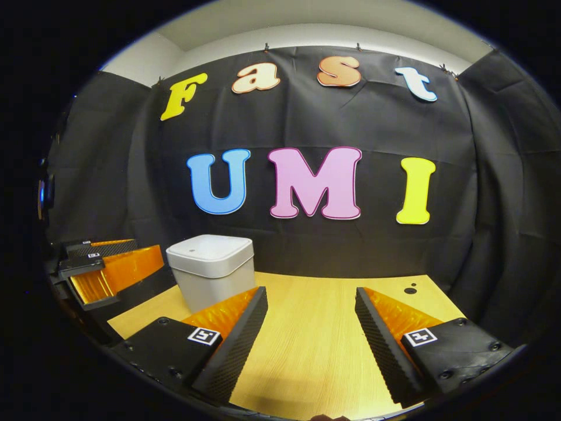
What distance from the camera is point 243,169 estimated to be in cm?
74.0

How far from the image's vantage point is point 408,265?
63.8 centimetres

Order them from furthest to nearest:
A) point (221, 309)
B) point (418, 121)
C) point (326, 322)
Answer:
point (418, 121) → point (326, 322) → point (221, 309)

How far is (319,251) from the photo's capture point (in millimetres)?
729

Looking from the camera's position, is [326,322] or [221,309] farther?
[326,322]

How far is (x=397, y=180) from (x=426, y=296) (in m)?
0.532

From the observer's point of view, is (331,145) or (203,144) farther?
(203,144)

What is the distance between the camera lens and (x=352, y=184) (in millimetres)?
631

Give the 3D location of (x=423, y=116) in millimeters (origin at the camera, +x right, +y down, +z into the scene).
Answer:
(597, -484, 529)

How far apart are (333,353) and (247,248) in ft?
1.273

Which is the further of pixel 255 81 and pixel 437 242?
pixel 255 81

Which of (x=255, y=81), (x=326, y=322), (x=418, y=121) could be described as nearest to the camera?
(x=326, y=322)

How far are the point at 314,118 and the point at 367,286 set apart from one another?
0.803 meters

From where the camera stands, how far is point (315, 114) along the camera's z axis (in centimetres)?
65.1

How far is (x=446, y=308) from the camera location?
357 millimetres

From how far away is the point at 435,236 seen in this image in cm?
58.0

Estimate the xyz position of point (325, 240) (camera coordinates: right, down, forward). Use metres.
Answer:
(0.174, 0.135, 0.709)

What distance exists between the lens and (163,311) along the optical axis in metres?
0.471

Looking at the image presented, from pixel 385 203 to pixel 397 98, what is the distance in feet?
1.797

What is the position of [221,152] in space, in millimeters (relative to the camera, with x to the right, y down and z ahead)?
(-270, -292, 768)

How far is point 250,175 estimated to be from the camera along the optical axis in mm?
735

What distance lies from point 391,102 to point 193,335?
3.041 feet

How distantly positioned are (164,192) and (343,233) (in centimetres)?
85.7
